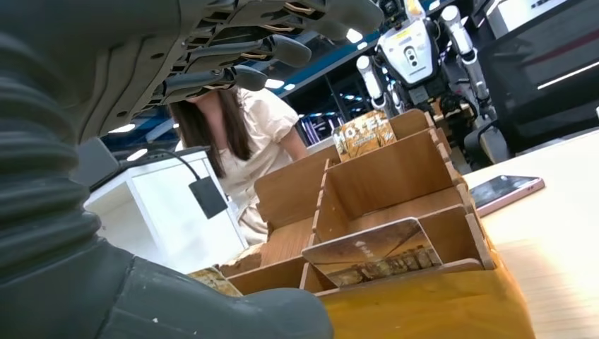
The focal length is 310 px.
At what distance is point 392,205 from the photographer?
0.816 feet

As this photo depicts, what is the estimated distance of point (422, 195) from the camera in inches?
9.40

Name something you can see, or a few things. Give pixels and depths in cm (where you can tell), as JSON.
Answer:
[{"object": "box", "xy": [395, 177], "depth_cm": 24.1}, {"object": "room key card", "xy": [370, 253]}]

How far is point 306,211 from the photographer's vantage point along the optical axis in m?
0.310

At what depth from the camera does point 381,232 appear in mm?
117

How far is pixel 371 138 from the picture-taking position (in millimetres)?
261

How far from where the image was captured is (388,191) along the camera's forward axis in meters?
0.246

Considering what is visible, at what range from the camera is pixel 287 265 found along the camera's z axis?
187mm
